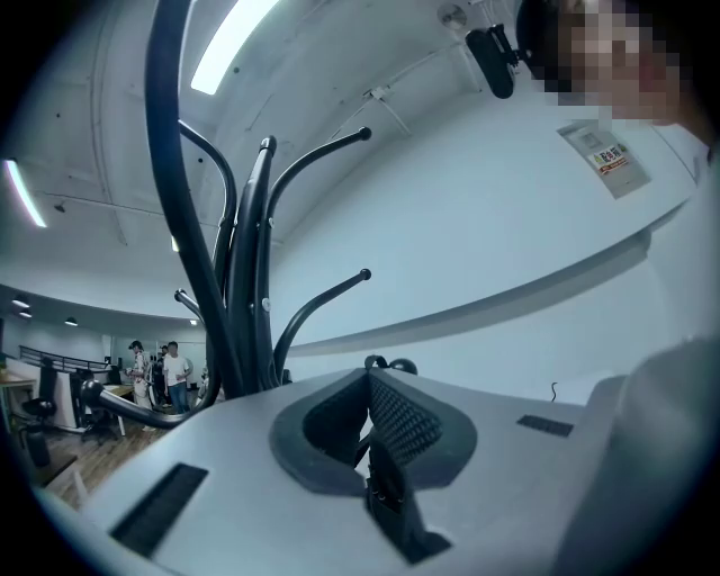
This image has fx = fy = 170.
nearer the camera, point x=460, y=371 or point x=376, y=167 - Point x=460, y=371.
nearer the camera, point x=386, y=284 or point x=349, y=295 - Point x=386, y=284.
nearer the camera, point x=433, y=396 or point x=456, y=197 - Point x=433, y=396.
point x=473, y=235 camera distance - 84.5cm.
